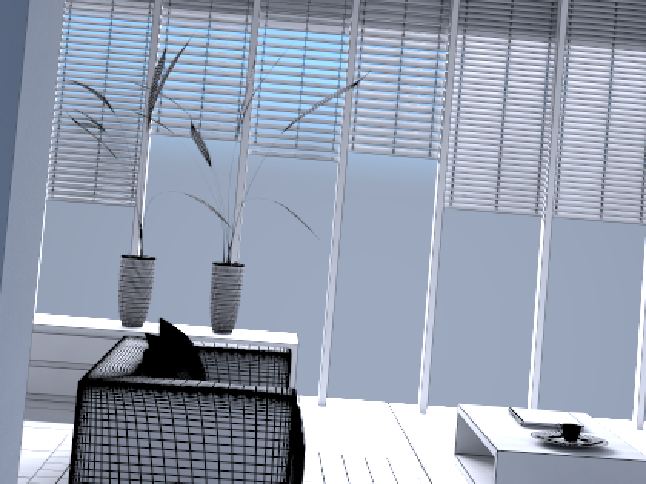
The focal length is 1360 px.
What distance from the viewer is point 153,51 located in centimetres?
877

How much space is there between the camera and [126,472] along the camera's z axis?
219 inches

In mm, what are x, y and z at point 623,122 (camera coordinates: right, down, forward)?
(2027, -809, 9045)

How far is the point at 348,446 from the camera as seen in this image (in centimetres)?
757

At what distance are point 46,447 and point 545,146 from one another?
3.93 metres

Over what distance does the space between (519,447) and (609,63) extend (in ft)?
13.3

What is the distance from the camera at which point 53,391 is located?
8.23 meters

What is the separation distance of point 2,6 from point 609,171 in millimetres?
6903

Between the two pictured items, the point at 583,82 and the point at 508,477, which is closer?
the point at 508,477

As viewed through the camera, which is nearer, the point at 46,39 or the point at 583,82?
the point at 46,39

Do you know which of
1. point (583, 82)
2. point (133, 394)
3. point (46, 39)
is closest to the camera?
point (46, 39)

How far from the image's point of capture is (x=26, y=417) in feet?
25.2

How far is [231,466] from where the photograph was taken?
5569 millimetres

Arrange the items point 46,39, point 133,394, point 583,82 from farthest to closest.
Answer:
point 583,82
point 133,394
point 46,39

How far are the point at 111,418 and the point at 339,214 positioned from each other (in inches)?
140

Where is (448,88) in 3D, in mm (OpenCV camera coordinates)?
(826, -1013, 8849)

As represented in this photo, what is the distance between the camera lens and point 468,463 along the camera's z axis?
21.6 feet

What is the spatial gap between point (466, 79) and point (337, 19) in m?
0.97

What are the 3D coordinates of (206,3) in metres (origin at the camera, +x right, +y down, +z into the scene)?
(-0.79, -1.61, 9.09)

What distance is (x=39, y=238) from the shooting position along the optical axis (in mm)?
2613

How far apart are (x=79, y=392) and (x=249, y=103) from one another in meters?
3.63

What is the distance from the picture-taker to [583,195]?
905 cm
